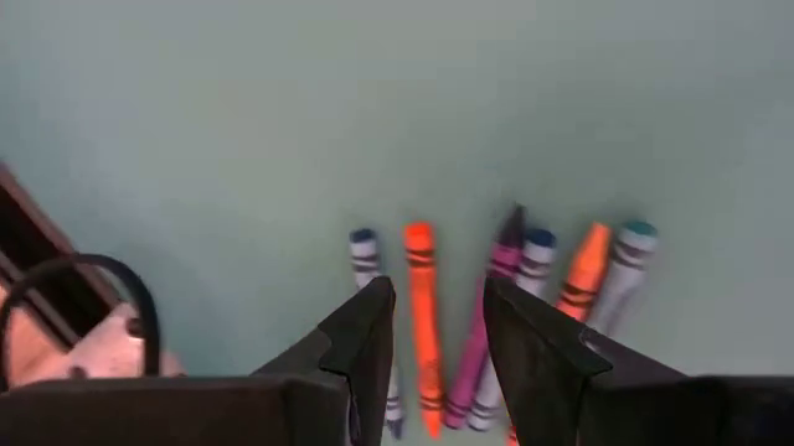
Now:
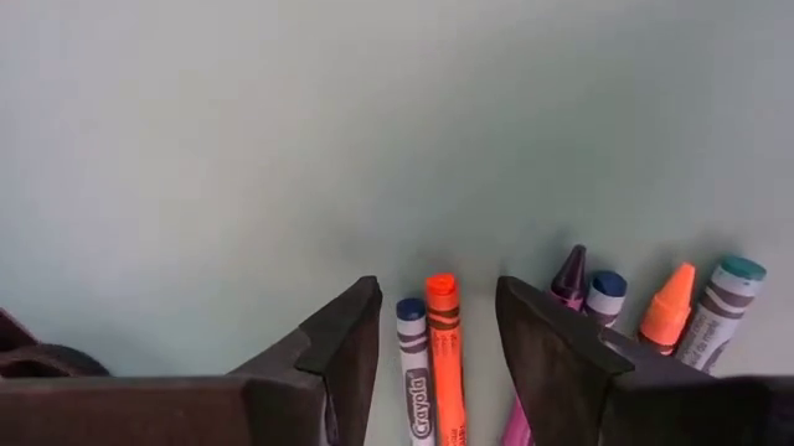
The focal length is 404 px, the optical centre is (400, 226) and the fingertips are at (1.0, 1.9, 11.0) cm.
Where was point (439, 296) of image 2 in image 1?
[415, 239]
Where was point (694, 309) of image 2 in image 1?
[607, 261]
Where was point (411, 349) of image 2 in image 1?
[365, 269]
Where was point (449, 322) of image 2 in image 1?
[423, 261]
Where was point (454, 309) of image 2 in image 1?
[428, 250]
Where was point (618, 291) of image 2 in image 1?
[547, 243]
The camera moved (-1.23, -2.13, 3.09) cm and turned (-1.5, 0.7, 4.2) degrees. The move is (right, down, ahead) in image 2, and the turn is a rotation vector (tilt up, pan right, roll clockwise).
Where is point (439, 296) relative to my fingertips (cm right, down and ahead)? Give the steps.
In image 1: (415, 239)
Lens distortion: small
Without the rotation = (415, 239) rotated by (1.5, -0.7, -4.2) degrees = (411, 227)
Shift in y = 227 − 296 = -69 px
Pixels from centre = 227 − 226 = 1 px
Depth = (focal length × move down − pixels from centre × move ahead) ÷ shift = (404 × (-2.13) − 1 × 3.09) ÷ (-69) = (-860.52 − 3.09) ÷ (-69) = -863.61 ÷ (-69) = 12.5 cm
Right of the camera = (x − centre x) × depth ÷ focal length = (439 − 400) × 12.5 ÷ 404 = 1.2 cm
Down from the camera = (y − centre y) × depth ÷ focal length = (296 − 226) × 12.5 ÷ 404 = 2.2 cm
From the fingertips = (right, down, depth) − fingertips = (1.2, 2.2, 12.5) − (1.0, 1.9, 11.0) = (0.2, 0.3, 1.5) cm
If I closed now, would that point be between the fingertips? maybe
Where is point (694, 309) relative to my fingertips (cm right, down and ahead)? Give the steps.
In image 1: (607, 261)
Lens distortion: small
Without the rotation = (607, 261) rotated by (1.5, -0.7, -4.2) degrees = (602, 235)
Shift in x = 602 − 694 = -92 px
Pixels from centre = 602 − 400 = 202 px
Depth = (focal length × move right − pixels from centre × move ahead) ÷ shift = (404 × (-1.23) − 202 × 3.09) ÷ (-92) = (-496.92 − 624.18) ÷ (-92) = -1121.1 ÷ (-92) = 12.2 cm
Right of the camera = (x − centre x) × depth ÷ focal length = (694 − 400) × 12.2 ÷ 404 = 8.9 cm
Down from the camera = (y − centre y) × depth ÷ focal length = (309 − 226) × 12.2 ÷ 404 = 2.5 cm
From the fingertips = (right, down, depth) − fingertips = (8.9, 2.5, 12.2) − (1.0, 1.9, 11.0) = (7.9, 0.6, 1.2) cm
If I closed now, would that point be between the fingertips? no
